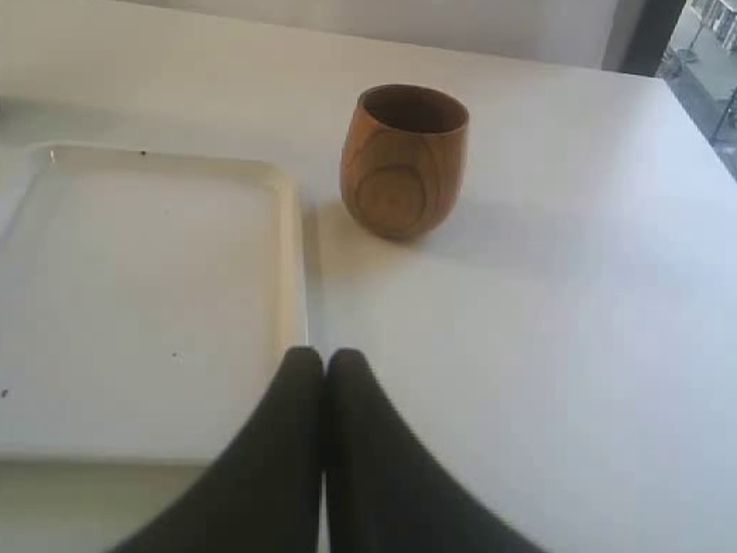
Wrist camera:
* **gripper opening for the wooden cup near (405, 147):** 7 cm.
